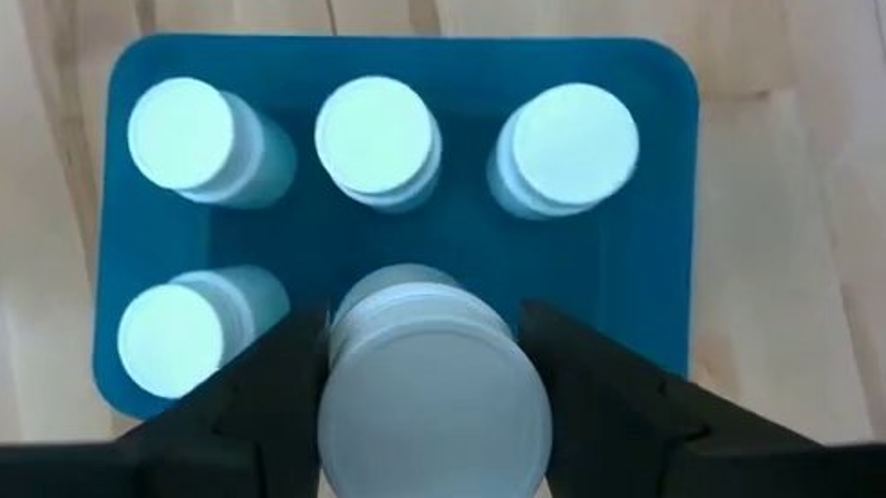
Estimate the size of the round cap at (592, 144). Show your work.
True span ~ 3.5 cm
Opposite edges: (513, 144), (637, 144)
Apparent span = 637 - 513 = 124 px
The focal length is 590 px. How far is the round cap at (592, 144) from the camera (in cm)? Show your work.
Depth = focal length * true span / apparent span = 590 * 3.5 / 124 = 16.7 cm
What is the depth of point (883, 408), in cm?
22.1
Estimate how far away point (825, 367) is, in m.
0.224
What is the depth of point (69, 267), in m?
0.262
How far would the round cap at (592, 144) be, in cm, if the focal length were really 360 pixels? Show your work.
Depth = focal length * true span / apparent span = 360 * 3.5 / 124 = 10.2 cm
